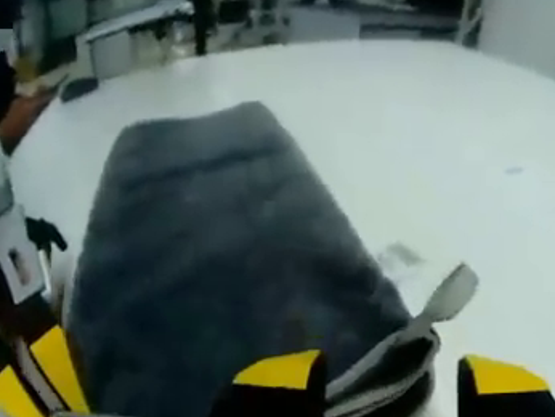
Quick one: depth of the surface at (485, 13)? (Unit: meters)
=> It's roughly 2.026 m from the lens.
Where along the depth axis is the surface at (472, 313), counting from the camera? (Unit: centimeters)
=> 16.6 cm, roughly.
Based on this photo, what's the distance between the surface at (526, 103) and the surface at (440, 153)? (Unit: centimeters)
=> ~31.7 cm
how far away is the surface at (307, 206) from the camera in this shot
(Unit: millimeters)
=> Depth: 209 mm.
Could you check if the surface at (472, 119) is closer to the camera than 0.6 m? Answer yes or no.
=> Yes
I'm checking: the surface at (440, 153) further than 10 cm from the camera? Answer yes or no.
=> Yes
